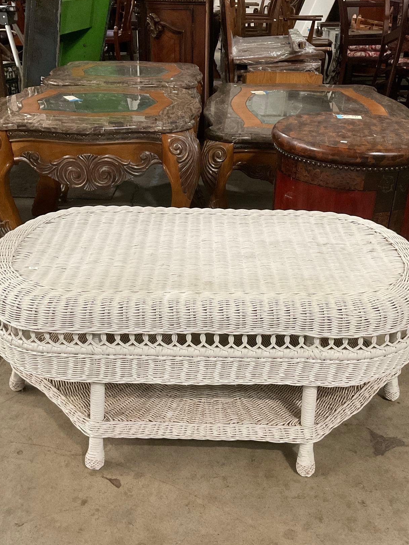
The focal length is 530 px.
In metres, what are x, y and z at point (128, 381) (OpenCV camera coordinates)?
(-0.17, 0.25, 1.19)

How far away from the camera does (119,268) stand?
1.22 metres

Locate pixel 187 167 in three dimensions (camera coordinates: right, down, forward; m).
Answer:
(-0.06, -0.39, 1.97)

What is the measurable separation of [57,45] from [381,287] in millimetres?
2710

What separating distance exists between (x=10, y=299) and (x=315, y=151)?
1038 millimetres

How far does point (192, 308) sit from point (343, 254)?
1.45 ft

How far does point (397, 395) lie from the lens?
1570 millimetres

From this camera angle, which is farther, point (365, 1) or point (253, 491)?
point (365, 1)

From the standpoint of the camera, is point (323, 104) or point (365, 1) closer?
point (323, 104)

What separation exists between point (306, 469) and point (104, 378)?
0.55m

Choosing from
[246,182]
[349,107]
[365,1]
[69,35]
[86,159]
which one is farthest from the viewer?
[365,1]

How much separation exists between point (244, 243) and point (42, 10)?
2436 mm

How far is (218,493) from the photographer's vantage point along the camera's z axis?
1.27 metres

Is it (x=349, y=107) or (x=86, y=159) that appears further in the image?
(x=349, y=107)

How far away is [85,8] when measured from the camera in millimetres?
3787

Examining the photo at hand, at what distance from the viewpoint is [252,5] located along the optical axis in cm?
750

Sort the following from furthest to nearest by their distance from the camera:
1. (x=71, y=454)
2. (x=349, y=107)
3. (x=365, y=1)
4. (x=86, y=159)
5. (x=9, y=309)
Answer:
1. (x=365, y=1)
2. (x=349, y=107)
3. (x=86, y=159)
4. (x=71, y=454)
5. (x=9, y=309)

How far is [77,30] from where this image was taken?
3.81 m

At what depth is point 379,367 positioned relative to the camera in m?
1.19

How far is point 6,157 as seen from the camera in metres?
1.97

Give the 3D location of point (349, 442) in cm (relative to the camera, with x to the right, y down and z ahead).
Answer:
(39, 46, 143)

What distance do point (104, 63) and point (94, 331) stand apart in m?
2.40

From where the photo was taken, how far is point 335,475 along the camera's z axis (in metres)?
1.32
